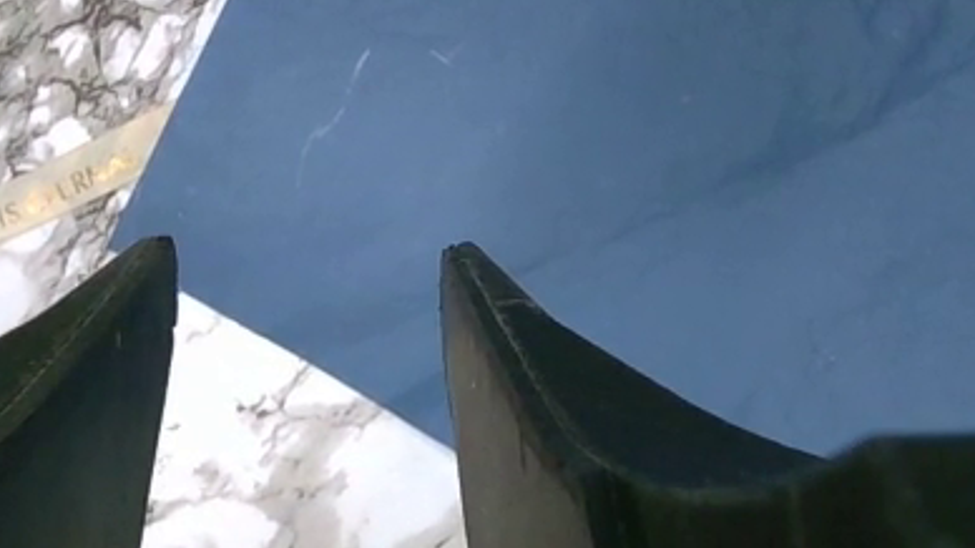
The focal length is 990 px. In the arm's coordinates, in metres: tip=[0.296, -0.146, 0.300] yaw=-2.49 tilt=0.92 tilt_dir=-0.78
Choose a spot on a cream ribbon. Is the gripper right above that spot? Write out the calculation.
Cream ribbon: pixel (101, 164)
Spot straight below the gripper: (445, 200)
Error right in the image ≈ -0.158 m
Error up in the image ≈ 0.015 m
Image right, in the arm's axes = (cos(yaw), sin(yaw)) = (cos(-2.49), sin(-2.49)) = (-0.795, -0.606)
Image up, in the arm's axes = (-sin(yaw), cos(yaw)) = (0.606, -0.795)
Move = error right × image right + error up × image up = -0.158 × (-0.795, -0.606) + 0.015 × (0.606, -0.795) = (0.135, 0.084) m
Goal = tip + move = (0.296, -0.146) + (0.135, 0.084) = (0.431, -0.062) m
Distance to move = √(0.135² + 0.084²) = 0.159 m
Lined up (within 0.02 m)? 0.159 ≥ 0.02, so no
